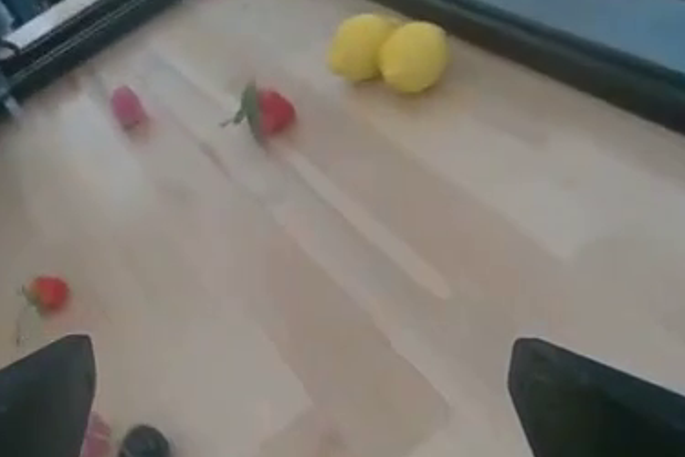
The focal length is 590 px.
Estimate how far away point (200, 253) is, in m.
0.384
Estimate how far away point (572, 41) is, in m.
0.364
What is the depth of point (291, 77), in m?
0.470
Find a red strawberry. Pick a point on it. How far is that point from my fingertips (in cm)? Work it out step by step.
Where the fingertips would meet: at (313, 375), depth ~ 10.9 cm
Red strawberry: at (265, 108), depth ~ 42.5 cm
Ahead = object depth - fingertip depth = 42.5 - 10.9 = 31.6 cm
Right of the fingertips ~ -0.4 cm
Down from the fingertips ~ -13.8 cm
Total distance = sqrt(ahead**2 + right**2 + down**2) = sqrt(31.6**2 + (-0.4)**2 + (-13.8)**2) = 34.5 cm
